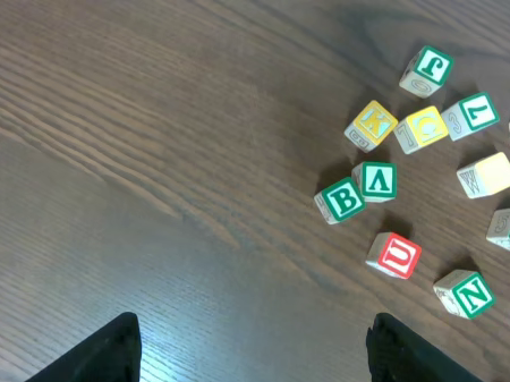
Operator: tool tip to the block at (487,176), distance please
In centimeters, please. Return JSON.
Robot: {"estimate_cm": 31.0}
